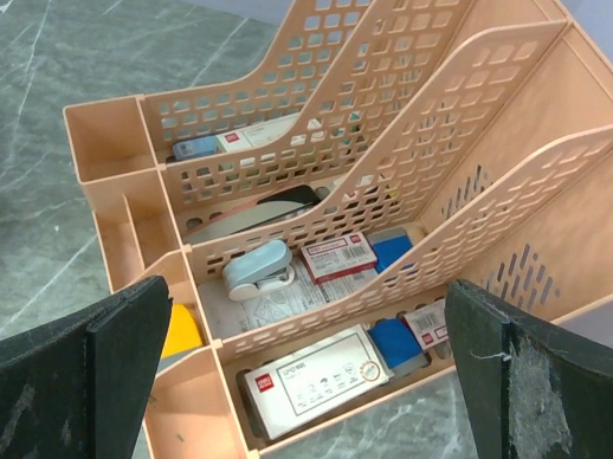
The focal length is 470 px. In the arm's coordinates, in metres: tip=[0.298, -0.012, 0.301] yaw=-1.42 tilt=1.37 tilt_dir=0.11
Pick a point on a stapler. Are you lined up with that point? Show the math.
Stapler: at (259, 273)
Where the gripper would land if lowered vertically: (258, 398)
Gap right in the picture ≈ -0.007 m
Gap up in the picture ≈ 0.103 m
Picture right, in the arm's axes = (cos(yaw), sin(yaw)) = (cos(-1.42), sin(-1.42)) = (0.150, -0.989)
Picture up, in the arm's axes = (-sin(yaw), cos(yaw)) = (0.989, 0.150)
Move = gap right × picture right + gap up × picture up = -0.007 × (0.150, -0.989) + 0.103 × (0.989, 0.150) = (0.101, 0.022) m
Target = tip + move = (0.298, -0.012) + (0.101, 0.022) = (0.399, 0.010) m
Length of the move = √(0.101² + 0.022²) = 0.103 m
Lined up (within 0.02 m)? 0.103 ≥ 0.02, so no
